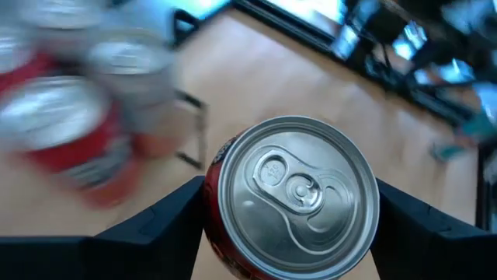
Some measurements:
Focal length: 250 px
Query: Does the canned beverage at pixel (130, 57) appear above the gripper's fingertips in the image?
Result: Yes.
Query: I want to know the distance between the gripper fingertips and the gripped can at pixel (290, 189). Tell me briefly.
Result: About 27mm.
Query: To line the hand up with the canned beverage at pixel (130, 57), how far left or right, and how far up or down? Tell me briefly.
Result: Jog 101mm left and 51mm up.
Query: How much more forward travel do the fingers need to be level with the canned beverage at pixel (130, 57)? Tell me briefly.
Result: About 100mm along the axis.
